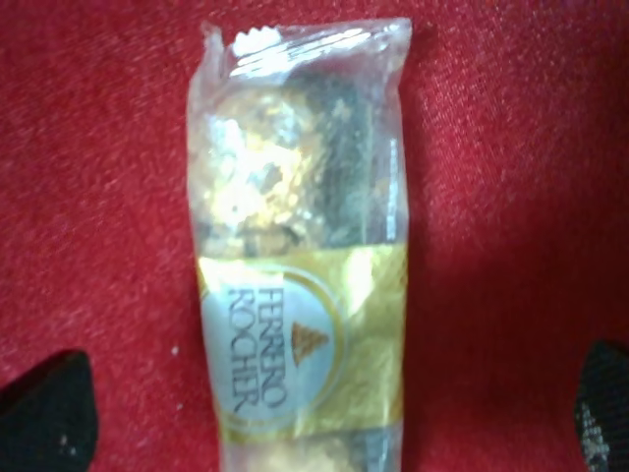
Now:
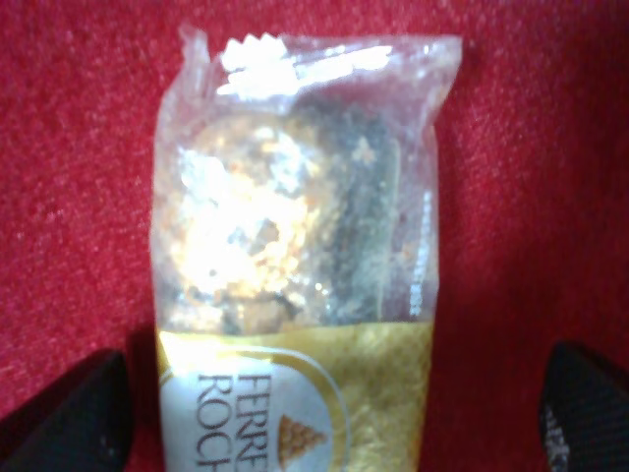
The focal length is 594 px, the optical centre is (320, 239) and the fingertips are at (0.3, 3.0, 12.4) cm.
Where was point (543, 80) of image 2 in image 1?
[489, 50]
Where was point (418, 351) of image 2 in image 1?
[396, 267]
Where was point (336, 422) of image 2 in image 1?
[336, 326]
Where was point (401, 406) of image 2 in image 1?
[385, 312]
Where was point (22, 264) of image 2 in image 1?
[85, 225]
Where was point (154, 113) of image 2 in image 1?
[183, 96]
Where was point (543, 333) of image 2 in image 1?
[507, 260]
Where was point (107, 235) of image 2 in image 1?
[151, 198]
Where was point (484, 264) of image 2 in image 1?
[452, 205]
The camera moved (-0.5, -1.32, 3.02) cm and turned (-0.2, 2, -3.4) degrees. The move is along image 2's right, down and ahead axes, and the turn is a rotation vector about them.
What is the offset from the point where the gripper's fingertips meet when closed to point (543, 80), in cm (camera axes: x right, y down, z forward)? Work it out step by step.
In image 1: (489, 50)
Lens distortion: small
Corrected for the turn = (489, 50) rotated by (0.2, -2, 3.4) degrees = (478, 59)
Shift in x = 478 - 543 = -65 px
Pixels from centre = 478 - 320 = 158 px
Depth = (focal length · move right - pixels from centre · move ahead) / shift = (594 · (-0.5) - 158 · 3.02) / (-65) = (-297 - 477.16) / (-65) = -774.16 / (-65) = 11.9 cm
Right of the camera = (x - centre x) · depth / focal length = (543 - 320) · 11.9 / 594 = 4.5 cm
Down from the camera = (y - centre y) · depth / focal length = (80 - 239) · 11.9 / 594 = -3.2 cm
Offset = (right, down, depth) - fingertips = (4.5, -3.2, 11.9) - (0.3, 3.0, 12.4) = (4.2, -6.2, -0.5) cm
Is that point where the fingertips would close? no
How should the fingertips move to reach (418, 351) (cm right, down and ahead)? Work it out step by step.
In image 1: (396, 267)
Lens distortion: small
Corrected for the turn = (396, 267) rotated by (0.2, -2, 3.4) degrees = (373, 269)
Shift in y = 269 - 351 = -82 px
Pixels from centre = 269 - 239 = 30 px
Depth = (focal length · move down - pixels from centre · move ahead) / shift = (594 · (-1.32) - 30 · 3.02) / (-82) = (-784.08 - 90.6) / (-82) = -874.68 / (-82) = 10.7 cm
Right of the camera = (x - centre x) · depth / focal length = (418 - 320) · 10.7 / 594 = 1.8 cm
Down from the camera = (y - centre y) · depth / focal length = (351 - 239) · 10.7 / 594 = 2.0 cm
Offset = (right, down, depth) - fingertips = (1.8, 2.0, 10.7) - (0.3, 3.0, 12.4) = (1.5, -1.0, -1.7) cm
Is that point where the fingertips would close? maybe
